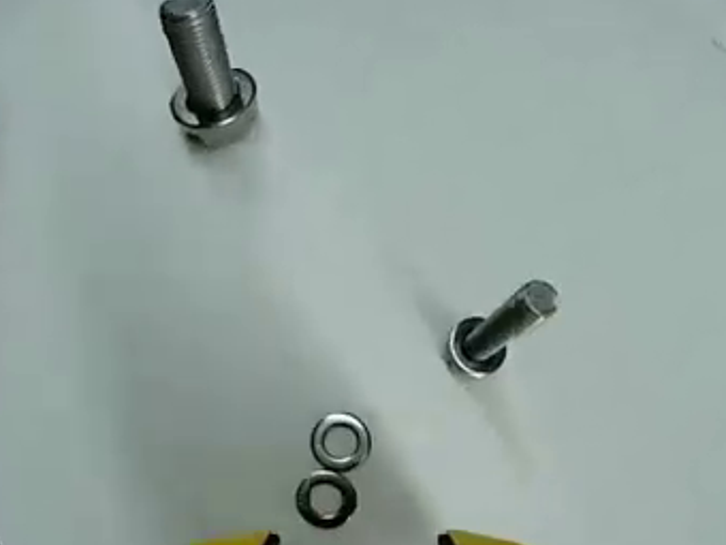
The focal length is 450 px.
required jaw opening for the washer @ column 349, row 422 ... 0.019 m
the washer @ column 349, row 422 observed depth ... 0.145 m
